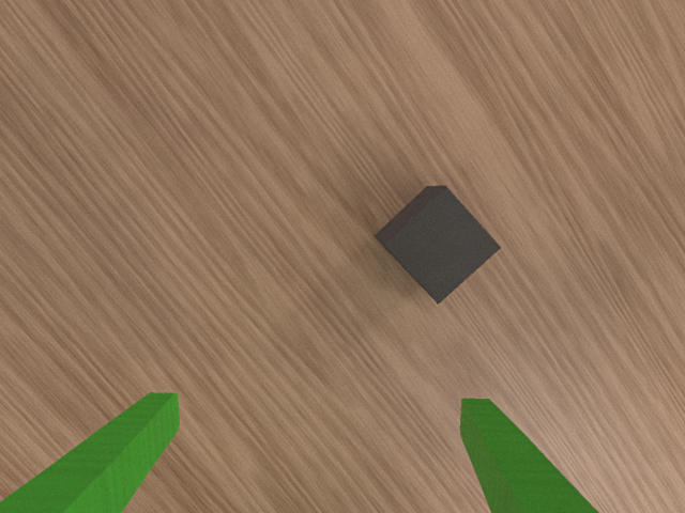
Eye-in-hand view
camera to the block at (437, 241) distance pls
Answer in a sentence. The distance between the lens and the block at (437, 241) is 0.115 m.
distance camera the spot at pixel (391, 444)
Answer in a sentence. Seen from the camera, the spot at pixel (391, 444) lies at a depth of 0.151 m.
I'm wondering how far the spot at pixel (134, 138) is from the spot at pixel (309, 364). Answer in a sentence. The spot at pixel (309, 364) and the spot at pixel (134, 138) are 0.094 m apart.
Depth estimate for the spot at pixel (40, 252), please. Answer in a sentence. The distance between the camera and the spot at pixel (40, 252) comes out to 0.137 m.
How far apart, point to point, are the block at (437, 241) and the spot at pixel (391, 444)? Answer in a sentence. The estimated distance from the spot at pixel (391, 444) to the block at (437, 241) is 0.081 m.
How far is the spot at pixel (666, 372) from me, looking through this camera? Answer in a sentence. The camera is separated from the spot at pixel (666, 372) by 0.149 m.
